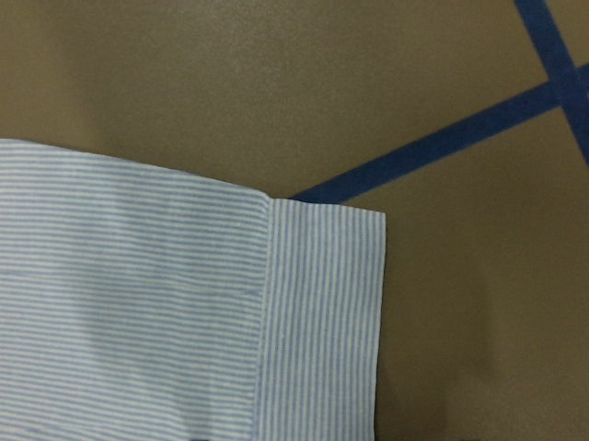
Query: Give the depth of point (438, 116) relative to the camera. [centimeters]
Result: 15.9 centimeters
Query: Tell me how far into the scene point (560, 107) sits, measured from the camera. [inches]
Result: 6.1 inches
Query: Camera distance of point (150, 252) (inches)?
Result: 6.5 inches
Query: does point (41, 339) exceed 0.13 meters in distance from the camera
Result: yep
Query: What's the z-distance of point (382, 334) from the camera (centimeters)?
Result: 16.4 centimeters
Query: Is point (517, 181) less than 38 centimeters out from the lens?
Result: yep
